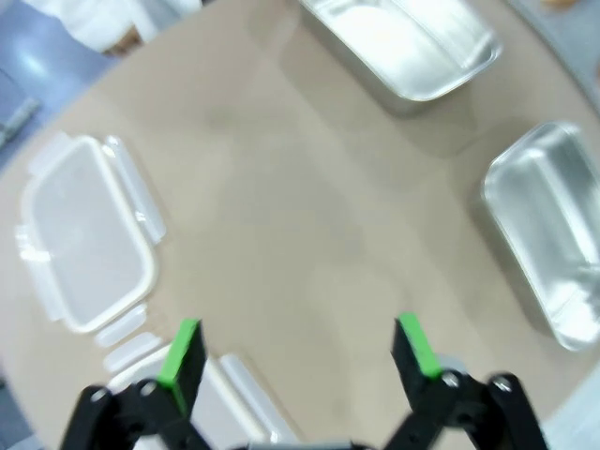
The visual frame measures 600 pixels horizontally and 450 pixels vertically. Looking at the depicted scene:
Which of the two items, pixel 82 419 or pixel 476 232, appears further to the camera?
pixel 476 232

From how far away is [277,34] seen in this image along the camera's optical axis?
30.6 cm

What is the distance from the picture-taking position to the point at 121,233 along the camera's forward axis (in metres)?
0.292

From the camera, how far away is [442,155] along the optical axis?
0.931 ft

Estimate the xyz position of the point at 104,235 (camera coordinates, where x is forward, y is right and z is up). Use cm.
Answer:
(29.4, -19.0, -0.6)

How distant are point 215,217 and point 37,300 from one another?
23.9cm

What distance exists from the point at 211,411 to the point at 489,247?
0.961 ft

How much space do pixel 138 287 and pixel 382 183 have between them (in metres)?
0.237

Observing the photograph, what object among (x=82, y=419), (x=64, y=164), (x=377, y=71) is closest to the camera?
(x=82, y=419)

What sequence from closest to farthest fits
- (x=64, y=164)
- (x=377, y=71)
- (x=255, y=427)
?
1. (x=377, y=71)
2. (x=255, y=427)
3. (x=64, y=164)

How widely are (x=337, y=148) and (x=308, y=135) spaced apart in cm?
2.8

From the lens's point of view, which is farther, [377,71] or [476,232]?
[476,232]

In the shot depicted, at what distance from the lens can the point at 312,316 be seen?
0.278 meters

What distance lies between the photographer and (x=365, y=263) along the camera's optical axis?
27.9cm

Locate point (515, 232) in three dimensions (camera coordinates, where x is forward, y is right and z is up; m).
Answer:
(0.267, 0.196, -0.003)

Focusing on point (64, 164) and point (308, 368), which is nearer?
point (308, 368)

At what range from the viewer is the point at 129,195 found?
0.296 metres

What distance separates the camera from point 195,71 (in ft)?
1.010

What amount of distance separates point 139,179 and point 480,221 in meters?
0.318

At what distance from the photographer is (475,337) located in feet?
0.875

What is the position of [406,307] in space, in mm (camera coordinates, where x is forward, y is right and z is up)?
(273, 90, -66)

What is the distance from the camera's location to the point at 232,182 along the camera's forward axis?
29.3 cm

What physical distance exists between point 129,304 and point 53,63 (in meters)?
1.520
